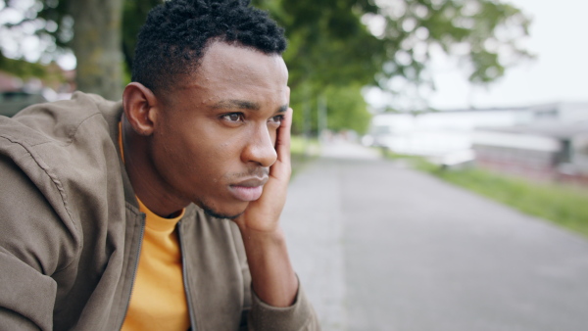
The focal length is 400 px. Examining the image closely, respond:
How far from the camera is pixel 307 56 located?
52.1 feet

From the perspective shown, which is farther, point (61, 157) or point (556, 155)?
point (556, 155)

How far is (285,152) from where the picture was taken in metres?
1.88

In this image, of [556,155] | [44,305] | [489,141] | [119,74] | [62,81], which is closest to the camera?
[44,305]

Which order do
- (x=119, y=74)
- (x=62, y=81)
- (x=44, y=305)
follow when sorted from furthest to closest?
1. (x=62, y=81)
2. (x=119, y=74)
3. (x=44, y=305)

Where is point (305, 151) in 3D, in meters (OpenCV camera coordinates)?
(0.72, -0.90, 25.12)

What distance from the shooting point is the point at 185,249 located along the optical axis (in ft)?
5.47

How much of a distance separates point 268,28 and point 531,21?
38.2 feet

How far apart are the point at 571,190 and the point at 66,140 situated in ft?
43.4

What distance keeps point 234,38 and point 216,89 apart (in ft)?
0.63

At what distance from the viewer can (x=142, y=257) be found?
1.58 m

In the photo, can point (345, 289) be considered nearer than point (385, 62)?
Yes

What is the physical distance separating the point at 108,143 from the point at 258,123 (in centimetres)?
54

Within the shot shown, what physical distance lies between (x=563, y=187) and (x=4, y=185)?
553 inches

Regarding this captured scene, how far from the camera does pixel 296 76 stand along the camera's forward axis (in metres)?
19.8

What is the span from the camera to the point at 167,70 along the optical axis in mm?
1407

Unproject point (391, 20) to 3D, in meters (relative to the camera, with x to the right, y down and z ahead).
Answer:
(3.27, -4.87, 13.26)

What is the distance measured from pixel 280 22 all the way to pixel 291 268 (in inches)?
321

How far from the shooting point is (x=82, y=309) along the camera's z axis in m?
1.34

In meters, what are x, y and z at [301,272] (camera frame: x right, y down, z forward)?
(0.09, 1.30, 4.80)

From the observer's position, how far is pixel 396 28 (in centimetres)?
1373

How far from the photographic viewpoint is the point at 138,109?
4.78 ft
